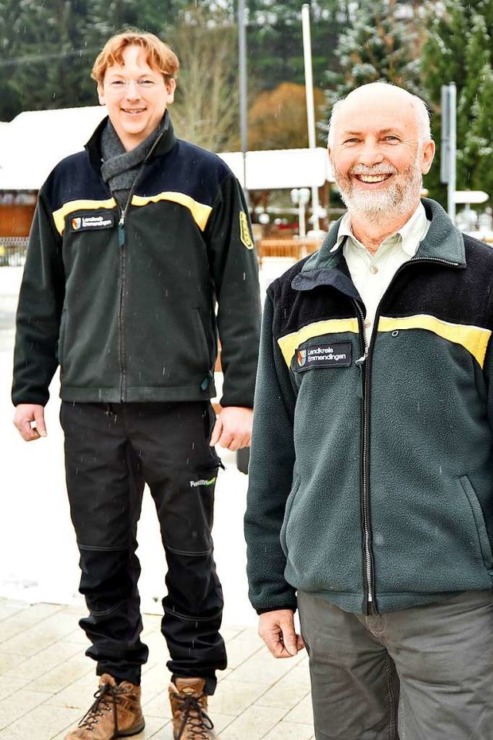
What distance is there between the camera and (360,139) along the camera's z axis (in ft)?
8.13

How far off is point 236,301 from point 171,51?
0.88m

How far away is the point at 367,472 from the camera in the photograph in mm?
2381

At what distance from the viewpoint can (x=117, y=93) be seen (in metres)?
3.73

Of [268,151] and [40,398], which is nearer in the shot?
[40,398]

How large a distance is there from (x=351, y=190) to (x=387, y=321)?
1.04 feet

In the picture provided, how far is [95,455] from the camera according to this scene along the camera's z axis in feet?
12.3

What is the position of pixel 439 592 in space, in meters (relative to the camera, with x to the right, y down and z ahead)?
(0.40, 0.46, 2.33)

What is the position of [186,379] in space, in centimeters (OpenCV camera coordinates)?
(-20, 3, 370)

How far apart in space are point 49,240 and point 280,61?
41.5m

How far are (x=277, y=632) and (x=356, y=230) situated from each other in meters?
0.96

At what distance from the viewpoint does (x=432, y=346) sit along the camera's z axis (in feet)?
7.72

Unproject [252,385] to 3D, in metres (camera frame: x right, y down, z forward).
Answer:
(0.02, 0.05, 3.78)

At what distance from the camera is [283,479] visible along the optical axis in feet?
8.91

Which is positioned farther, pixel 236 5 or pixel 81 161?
pixel 236 5

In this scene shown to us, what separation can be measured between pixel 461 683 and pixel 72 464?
1.82 metres

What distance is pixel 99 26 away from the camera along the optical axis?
37375 millimetres

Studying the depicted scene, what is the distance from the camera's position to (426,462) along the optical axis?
2.34 m

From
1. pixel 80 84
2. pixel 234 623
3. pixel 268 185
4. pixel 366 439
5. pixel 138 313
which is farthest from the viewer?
pixel 268 185

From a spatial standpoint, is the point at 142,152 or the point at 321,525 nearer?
the point at 321,525

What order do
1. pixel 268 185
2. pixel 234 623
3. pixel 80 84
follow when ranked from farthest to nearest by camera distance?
pixel 268 185
pixel 80 84
pixel 234 623

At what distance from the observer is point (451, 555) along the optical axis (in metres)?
2.33

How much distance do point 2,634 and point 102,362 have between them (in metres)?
1.70
